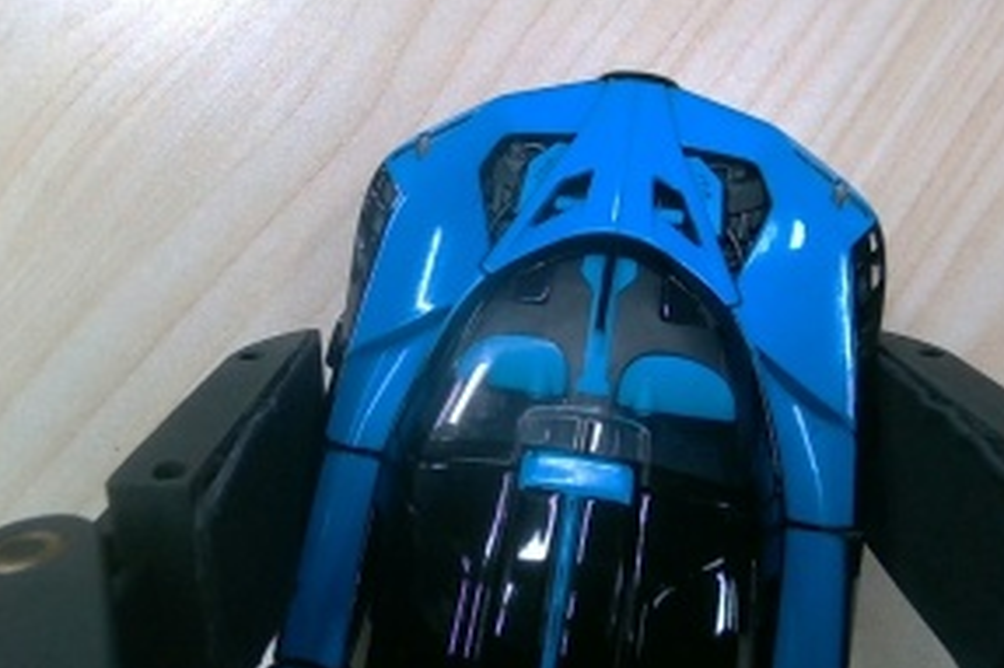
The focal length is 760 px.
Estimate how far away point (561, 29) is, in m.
0.136
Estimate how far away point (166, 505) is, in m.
0.061
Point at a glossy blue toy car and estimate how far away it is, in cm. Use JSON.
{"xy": [582, 550], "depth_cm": 7.3}
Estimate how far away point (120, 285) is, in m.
0.128
